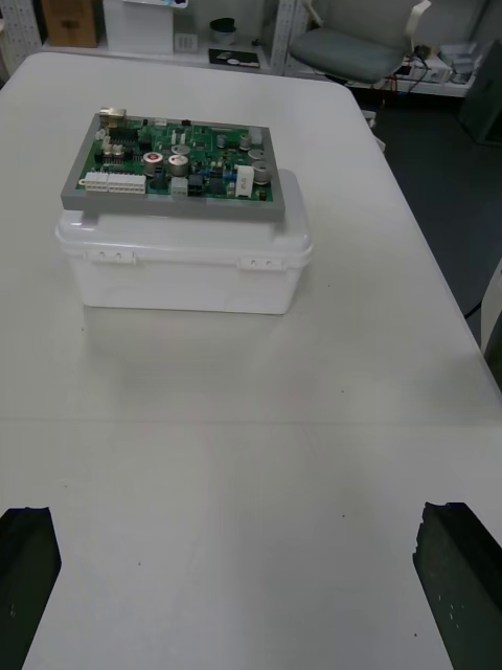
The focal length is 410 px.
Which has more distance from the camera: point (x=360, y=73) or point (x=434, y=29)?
Point (x=434, y=29) is further.
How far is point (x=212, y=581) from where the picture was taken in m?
Point (x=212, y=581) sits about 0.30 meters away.
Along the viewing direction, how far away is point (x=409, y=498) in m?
I'd estimate 0.36 meters.
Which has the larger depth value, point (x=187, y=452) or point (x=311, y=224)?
That's point (x=311, y=224).
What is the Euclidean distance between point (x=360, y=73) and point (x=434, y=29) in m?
Best guess: 1.44 meters.
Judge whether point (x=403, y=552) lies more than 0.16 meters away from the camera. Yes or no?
Yes.
